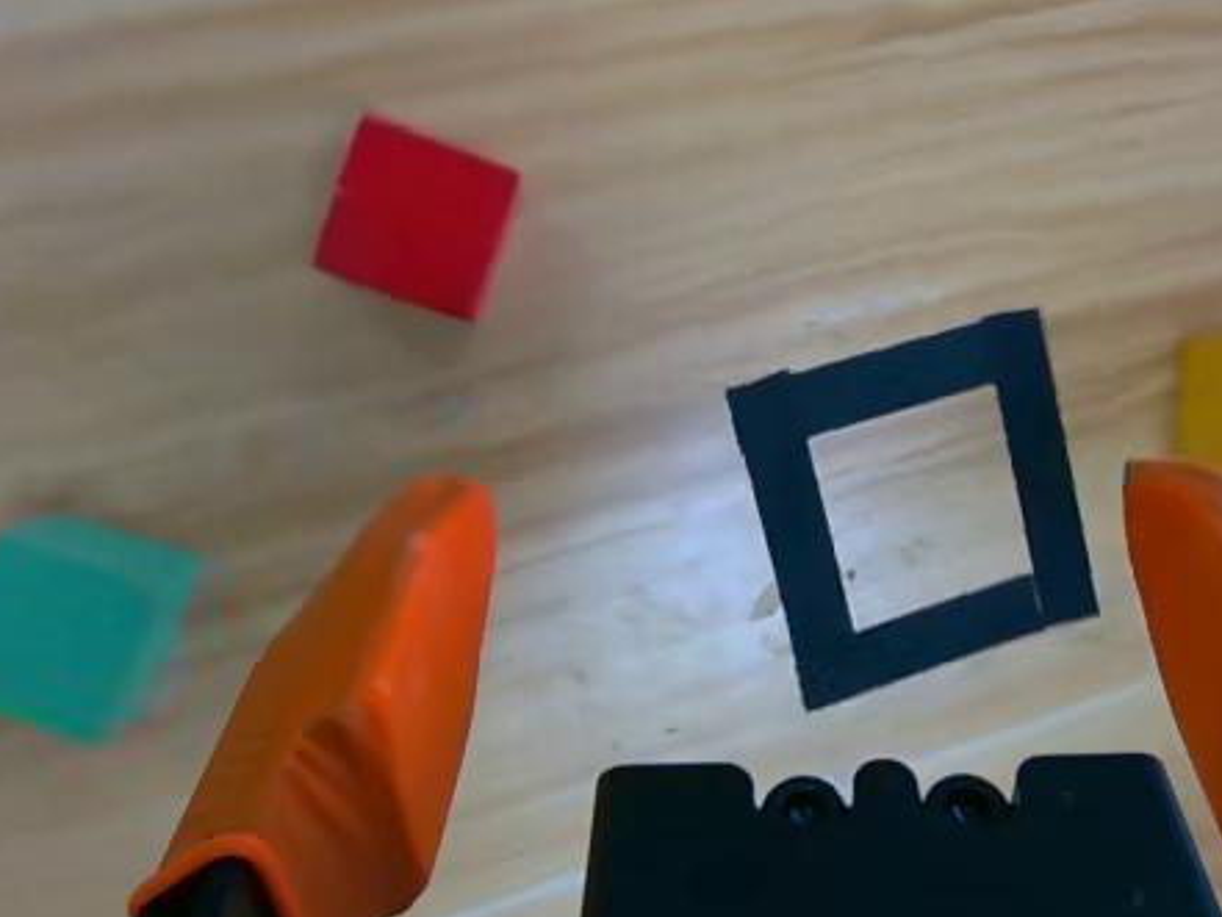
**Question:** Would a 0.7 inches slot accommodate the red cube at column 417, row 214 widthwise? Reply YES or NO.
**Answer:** NO

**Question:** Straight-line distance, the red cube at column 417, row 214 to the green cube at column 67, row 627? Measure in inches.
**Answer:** 5.1 inches

